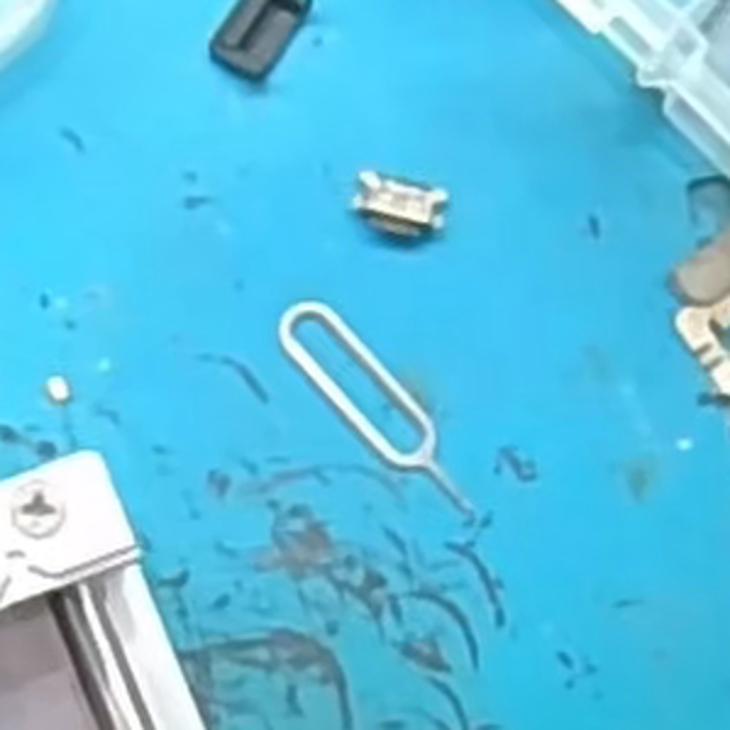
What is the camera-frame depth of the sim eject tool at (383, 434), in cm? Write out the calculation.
Opposite edges: (285, 309), (472, 509)
Real span across the view ≈ 3.4 cm
Span in pixels = √((472 - 285)² + (509 - 309)²) = 274 px
Focal length ≈ 1770 px
Distance from the camera = focal length × real span / span in pixels = 1770 × 3.4 / 274 = 22.0 cm
